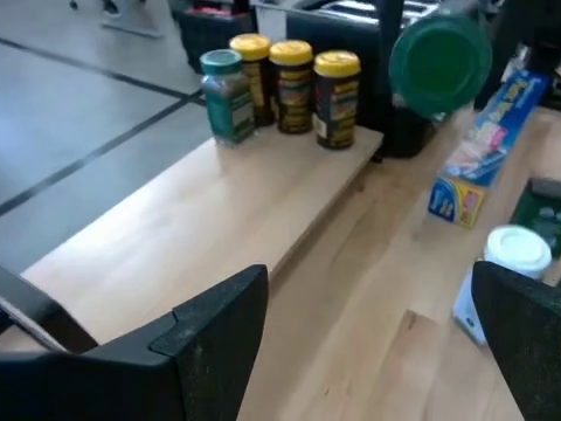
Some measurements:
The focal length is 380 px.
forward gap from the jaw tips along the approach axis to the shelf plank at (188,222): 10.4 inches
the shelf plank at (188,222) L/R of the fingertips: Left
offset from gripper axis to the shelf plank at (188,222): 6.2 inches left, then 3.4 inches down
